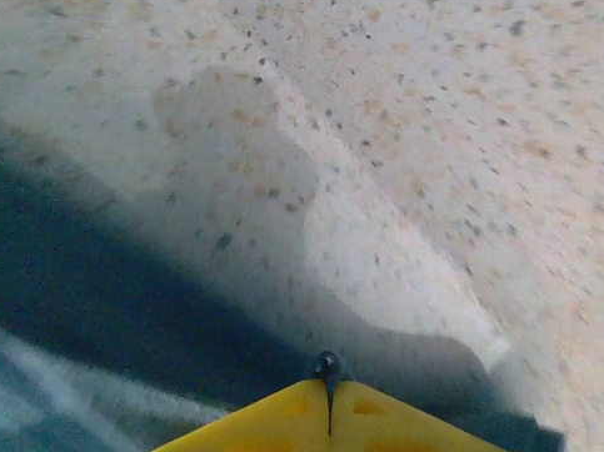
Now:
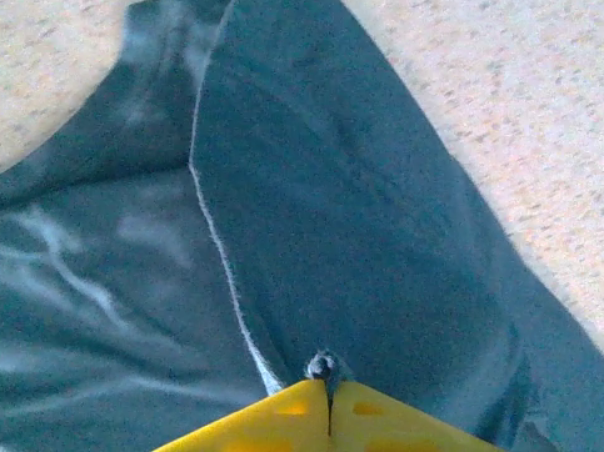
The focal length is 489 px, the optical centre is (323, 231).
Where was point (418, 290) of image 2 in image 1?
out of view
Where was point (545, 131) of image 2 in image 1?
out of view
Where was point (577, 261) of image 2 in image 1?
out of view
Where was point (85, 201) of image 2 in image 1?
out of view
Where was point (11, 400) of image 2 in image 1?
out of view
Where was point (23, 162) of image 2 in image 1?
out of view
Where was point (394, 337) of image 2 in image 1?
out of view
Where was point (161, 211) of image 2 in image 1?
out of view
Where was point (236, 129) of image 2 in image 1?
out of view
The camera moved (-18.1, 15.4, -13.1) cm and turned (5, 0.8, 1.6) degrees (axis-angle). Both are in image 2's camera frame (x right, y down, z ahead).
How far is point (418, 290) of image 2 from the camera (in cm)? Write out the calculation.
Same point in image 1: out of view, so can't triangulate
Depth by eye: about 26.0 cm
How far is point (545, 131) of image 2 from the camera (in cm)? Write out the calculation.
Same point in image 1: out of view, so can't triangulate
Depth by eye: about 27.4 cm
